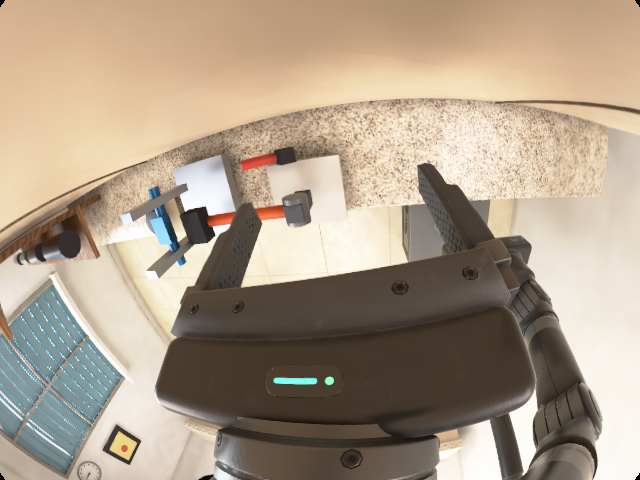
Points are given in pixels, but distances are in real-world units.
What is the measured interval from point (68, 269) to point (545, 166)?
10.134 feet

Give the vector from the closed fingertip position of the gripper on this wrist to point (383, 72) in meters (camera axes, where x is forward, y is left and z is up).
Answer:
(0.008, -0.044, 0.110)

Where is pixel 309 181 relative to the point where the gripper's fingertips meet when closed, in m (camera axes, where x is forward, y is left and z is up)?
(0.289, 0.029, 0.081)

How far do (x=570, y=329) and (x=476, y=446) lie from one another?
1800 mm

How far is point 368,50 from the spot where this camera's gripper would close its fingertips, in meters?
0.09

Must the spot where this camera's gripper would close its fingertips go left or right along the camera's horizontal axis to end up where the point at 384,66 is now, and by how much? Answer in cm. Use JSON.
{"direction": "right", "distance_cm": 3.9}

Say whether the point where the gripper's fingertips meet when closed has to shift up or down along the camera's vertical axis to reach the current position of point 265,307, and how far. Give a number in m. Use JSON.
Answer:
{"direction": "down", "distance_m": 0.050}

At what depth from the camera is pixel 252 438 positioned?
0.04 metres

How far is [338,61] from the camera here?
0.12m

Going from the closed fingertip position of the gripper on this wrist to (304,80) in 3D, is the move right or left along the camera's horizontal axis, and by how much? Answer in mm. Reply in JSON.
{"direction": "left", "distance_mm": 21}

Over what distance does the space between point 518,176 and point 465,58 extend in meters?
0.47

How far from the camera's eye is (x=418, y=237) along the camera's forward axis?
116.6cm

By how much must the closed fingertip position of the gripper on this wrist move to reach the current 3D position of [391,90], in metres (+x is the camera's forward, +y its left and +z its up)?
(0.116, -0.087, 0.172)

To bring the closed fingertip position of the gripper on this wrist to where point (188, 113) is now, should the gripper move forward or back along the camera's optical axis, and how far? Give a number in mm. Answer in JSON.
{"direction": "forward", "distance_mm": 19}

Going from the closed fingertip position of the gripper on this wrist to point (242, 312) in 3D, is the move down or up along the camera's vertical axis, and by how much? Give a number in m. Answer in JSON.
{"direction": "down", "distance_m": 0.052}

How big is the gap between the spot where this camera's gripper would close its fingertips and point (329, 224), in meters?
1.38

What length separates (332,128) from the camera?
1.392ft

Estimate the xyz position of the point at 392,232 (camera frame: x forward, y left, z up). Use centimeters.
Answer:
(149.5, -46.9, 4.9)

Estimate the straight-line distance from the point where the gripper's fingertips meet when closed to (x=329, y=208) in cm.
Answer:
31.1

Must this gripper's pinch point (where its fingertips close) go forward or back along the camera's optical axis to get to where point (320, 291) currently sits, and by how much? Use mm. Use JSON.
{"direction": "back", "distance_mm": 83}
